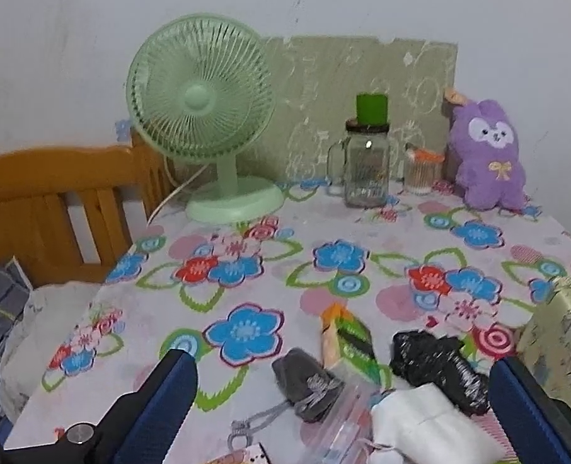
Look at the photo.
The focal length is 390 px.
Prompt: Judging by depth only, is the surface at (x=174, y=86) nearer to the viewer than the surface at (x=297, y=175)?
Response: Yes.

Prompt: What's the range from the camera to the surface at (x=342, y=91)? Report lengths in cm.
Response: 69.1 cm.

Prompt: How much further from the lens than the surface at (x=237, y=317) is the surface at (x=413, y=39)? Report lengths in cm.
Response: 21.7 cm.

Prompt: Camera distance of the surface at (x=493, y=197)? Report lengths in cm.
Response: 59.7 cm.

